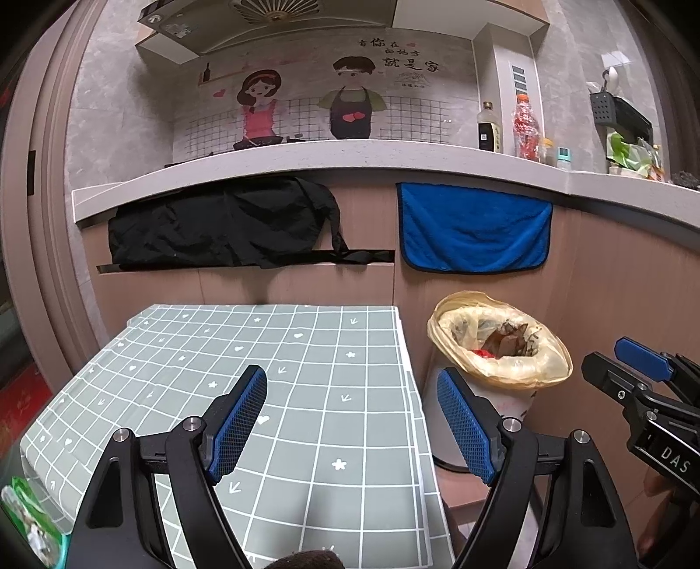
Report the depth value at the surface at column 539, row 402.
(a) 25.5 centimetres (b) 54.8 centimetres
b

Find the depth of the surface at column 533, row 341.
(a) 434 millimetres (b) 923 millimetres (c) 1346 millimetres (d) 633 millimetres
a

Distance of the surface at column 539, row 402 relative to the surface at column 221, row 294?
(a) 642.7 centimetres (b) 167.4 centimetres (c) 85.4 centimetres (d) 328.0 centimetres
c

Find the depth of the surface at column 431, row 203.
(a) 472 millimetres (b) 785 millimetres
a

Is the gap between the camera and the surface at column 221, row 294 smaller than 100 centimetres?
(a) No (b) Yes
b

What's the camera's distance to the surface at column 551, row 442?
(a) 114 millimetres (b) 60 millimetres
b

